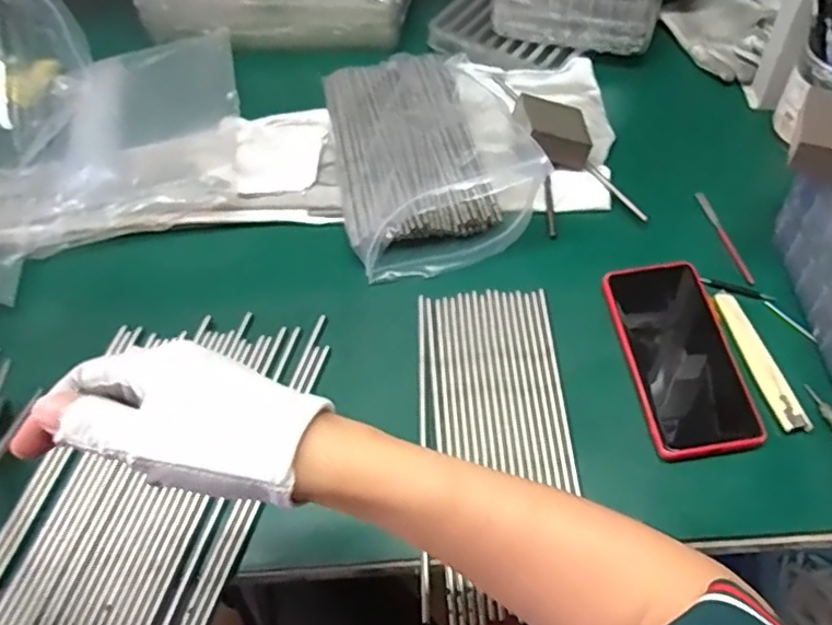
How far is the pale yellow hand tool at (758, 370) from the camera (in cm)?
49.6
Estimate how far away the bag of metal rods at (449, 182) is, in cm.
61.1
